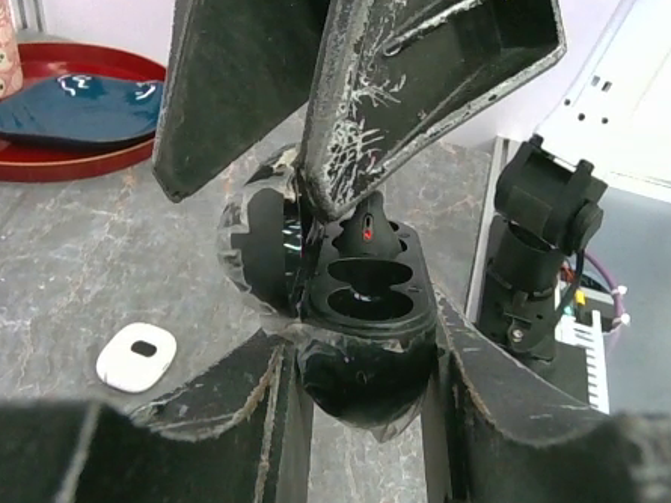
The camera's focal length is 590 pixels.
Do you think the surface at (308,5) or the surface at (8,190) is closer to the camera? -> the surface at (308,5)
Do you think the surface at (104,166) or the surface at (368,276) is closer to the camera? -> the surface at (368,276)
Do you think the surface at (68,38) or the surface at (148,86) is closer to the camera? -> the surface at (148,86)
